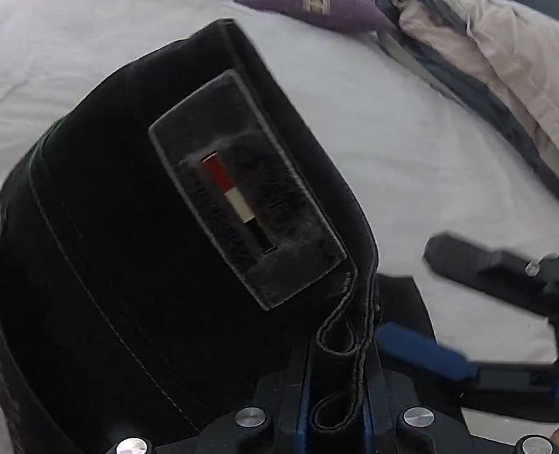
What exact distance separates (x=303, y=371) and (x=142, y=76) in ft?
0.321

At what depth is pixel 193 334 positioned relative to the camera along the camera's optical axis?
13.3cm

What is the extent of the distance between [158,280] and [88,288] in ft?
0.106

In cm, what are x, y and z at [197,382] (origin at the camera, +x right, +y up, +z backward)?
(-3.2, -5.7, -13.5)

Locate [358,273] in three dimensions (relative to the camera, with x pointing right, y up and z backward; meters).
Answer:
(0.023, -0.014, -0.113)

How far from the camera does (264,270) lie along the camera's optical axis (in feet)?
0.395

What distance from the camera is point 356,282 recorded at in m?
0.112

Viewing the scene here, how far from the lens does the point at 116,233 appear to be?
0.426 ft

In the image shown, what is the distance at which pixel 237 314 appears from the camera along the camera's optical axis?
12.7 cm

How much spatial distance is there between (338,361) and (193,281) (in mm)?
59

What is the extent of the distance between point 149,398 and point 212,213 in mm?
81

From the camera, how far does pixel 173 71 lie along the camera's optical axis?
10.8 centimetres

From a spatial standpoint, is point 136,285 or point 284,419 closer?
point 284,419

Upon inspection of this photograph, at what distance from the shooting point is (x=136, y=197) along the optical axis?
125 millimetres

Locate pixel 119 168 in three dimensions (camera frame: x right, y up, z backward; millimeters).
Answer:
(-55, 20, -123)

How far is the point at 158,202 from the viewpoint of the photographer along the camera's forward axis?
0.124m

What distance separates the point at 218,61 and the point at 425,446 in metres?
0.110

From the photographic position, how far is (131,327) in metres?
0.137

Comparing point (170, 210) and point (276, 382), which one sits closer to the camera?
point (276, 382)

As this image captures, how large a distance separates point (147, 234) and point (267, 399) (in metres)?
0.072
